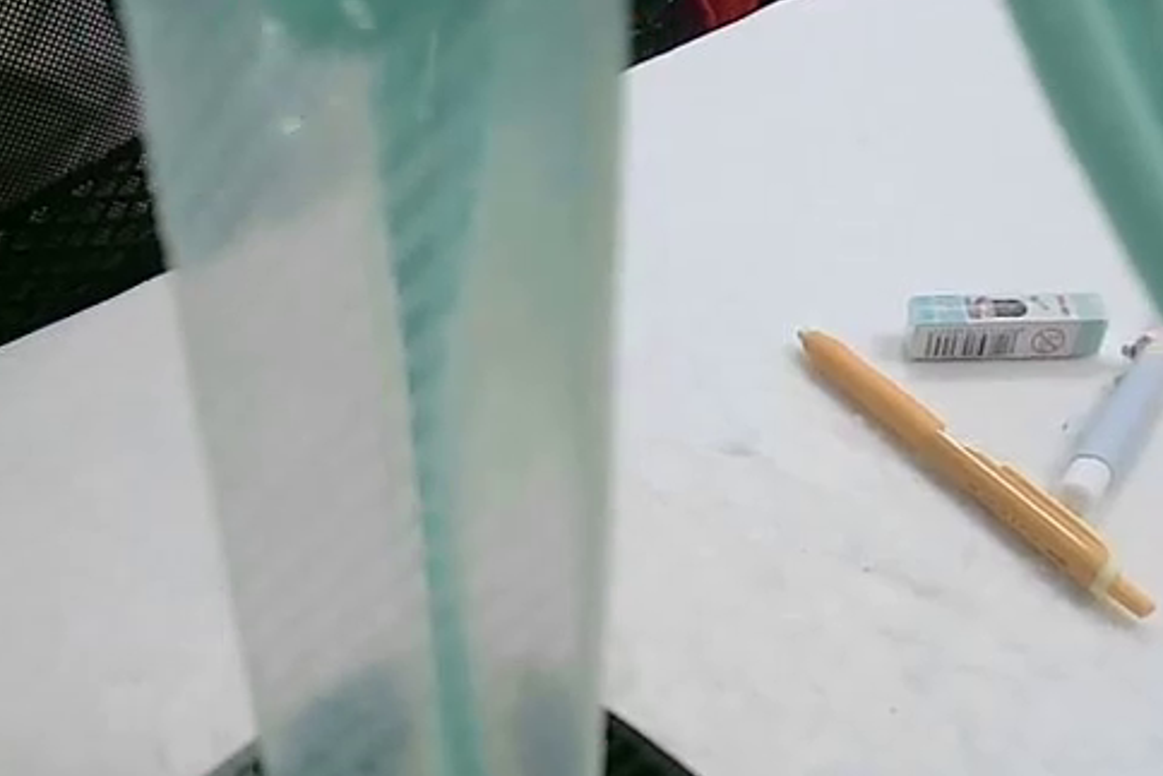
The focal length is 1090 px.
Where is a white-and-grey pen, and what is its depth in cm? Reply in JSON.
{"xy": [1118, 431], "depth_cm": 28.1}
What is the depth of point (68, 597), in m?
0.288
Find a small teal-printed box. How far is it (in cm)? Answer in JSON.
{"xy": [1005, 327], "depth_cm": 30.1}
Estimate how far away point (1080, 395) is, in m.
0.295
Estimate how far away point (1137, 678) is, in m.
0.241
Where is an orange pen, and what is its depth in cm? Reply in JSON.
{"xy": [976, 474], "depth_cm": 27.5}
